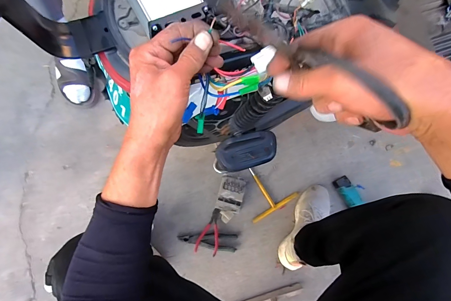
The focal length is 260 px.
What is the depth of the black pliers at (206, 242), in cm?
84.3
